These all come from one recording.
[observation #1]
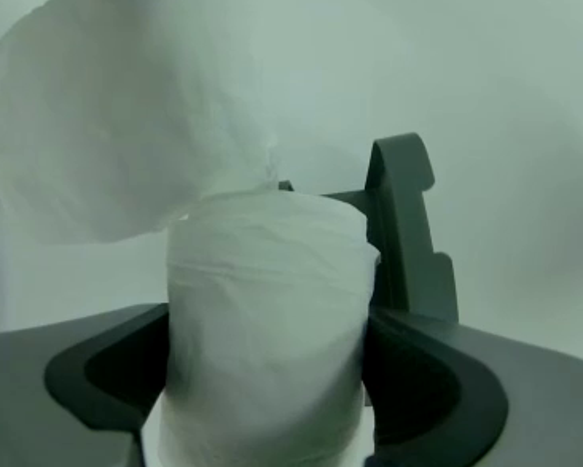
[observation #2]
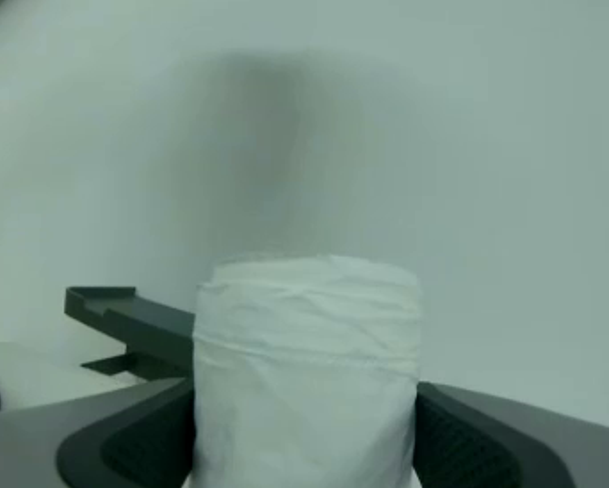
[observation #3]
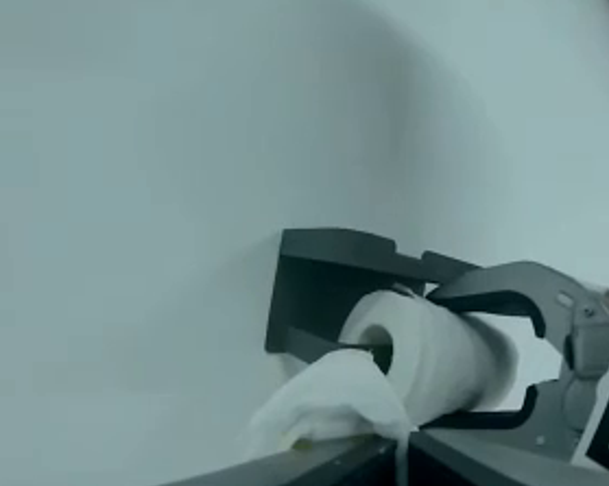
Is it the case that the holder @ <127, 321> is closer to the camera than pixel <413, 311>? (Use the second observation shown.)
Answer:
No
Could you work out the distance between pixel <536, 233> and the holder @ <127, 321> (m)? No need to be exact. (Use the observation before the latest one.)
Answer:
Roughly 0.36 metres.
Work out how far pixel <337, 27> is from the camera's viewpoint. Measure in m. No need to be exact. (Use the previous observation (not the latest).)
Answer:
It's 0.28 metres away.
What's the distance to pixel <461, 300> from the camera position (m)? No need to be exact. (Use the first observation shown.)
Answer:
It's 0.17 metres away.
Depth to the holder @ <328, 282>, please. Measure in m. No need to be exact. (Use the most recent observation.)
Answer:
Estimated at 0.27 metres.
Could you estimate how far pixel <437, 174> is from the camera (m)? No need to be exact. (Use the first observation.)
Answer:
Estimated at 0.18 metres.
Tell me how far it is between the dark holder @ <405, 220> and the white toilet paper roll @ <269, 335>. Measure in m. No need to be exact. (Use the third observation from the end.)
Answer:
Somewhere around 0.07 metres.
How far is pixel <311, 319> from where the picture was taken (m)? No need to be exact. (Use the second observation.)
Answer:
It's roughly 0.06 metres from the lens.
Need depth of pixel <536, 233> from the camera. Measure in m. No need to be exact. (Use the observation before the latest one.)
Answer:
Roughly 0.21 metres.
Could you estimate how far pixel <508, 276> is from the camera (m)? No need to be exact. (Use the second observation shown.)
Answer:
0.21 metres, roughly.
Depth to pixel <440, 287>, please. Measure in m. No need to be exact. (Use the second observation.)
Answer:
The depth is 0.22 metres.
